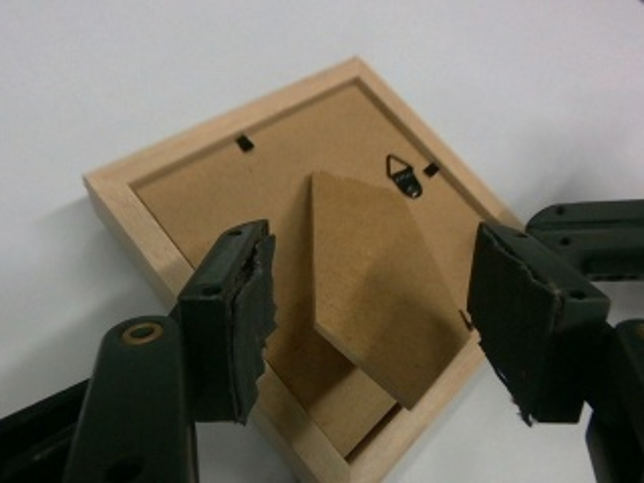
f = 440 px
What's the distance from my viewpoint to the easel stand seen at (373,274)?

11.7 cm

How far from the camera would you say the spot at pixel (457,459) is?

15.1 cm

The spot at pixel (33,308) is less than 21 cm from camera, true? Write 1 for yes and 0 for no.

1

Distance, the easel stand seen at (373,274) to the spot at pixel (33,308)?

10.7 cm

